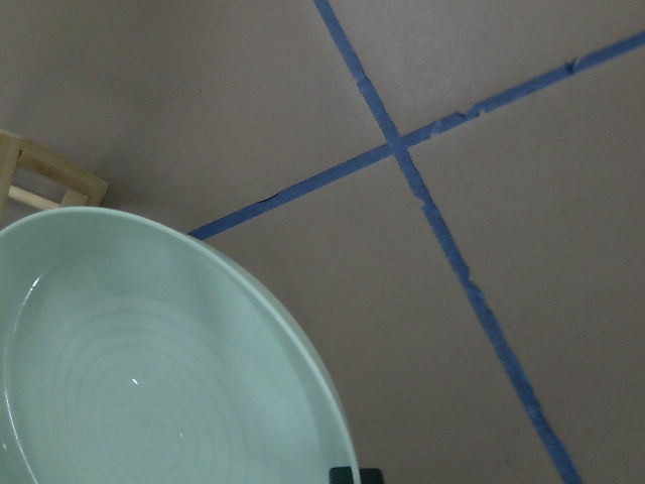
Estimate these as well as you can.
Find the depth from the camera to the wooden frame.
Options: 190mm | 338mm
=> 338mm
